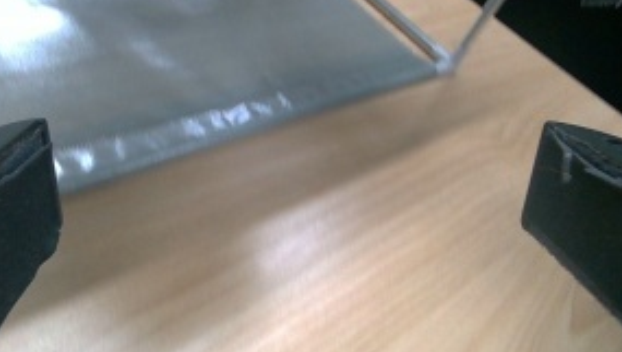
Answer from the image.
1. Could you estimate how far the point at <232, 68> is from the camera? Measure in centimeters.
34.2 cm.
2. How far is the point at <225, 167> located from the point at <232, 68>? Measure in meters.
0.092 m.
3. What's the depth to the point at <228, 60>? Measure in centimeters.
34.6 cm.
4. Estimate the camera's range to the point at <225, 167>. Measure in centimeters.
28.6 cm.
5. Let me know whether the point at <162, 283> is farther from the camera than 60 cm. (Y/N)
N.
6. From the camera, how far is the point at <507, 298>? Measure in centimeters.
30.3 cm.
